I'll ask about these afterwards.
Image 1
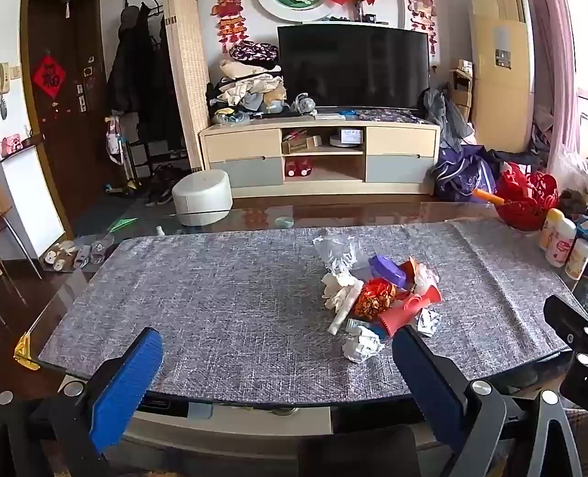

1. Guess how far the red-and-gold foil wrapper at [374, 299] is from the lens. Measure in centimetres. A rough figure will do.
37 centimetres
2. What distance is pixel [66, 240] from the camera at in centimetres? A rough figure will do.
142 centimetres
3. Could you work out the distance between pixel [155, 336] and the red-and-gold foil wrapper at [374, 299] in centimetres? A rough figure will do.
32 centimetres
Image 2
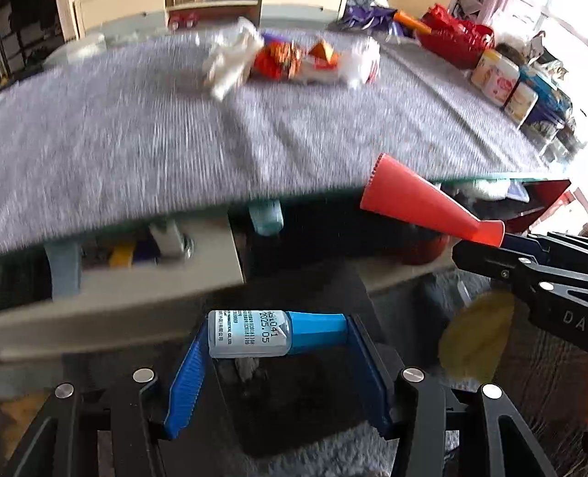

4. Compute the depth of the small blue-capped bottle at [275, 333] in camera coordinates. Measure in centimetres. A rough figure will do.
10 centimetres
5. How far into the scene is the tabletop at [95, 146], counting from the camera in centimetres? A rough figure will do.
19 centimetres
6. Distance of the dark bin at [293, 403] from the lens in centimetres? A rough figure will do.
25 centimetres
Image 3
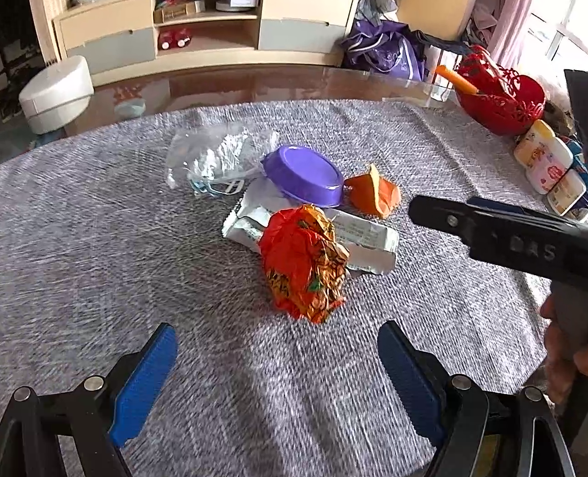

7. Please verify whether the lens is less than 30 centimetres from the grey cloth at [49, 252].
Yes
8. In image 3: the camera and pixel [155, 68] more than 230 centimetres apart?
No
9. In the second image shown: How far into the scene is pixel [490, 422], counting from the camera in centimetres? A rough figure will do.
5 centimetres
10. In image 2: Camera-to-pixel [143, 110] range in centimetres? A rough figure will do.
22 centimetres
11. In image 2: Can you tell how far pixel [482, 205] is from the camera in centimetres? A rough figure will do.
53 centimetres
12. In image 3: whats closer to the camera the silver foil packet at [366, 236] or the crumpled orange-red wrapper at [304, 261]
The crumpled orange-red wrapper
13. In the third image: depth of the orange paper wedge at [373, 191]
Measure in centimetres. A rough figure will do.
23 centimetres
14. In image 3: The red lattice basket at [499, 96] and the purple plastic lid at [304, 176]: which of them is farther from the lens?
The red lattice basket
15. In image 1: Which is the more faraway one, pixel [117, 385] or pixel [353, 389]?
Pixel [353, 389]
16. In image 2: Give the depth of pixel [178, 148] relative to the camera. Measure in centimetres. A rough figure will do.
20 centimetres
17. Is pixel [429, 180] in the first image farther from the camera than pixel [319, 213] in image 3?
Yes
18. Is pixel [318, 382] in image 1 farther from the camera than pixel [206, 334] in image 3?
Yes
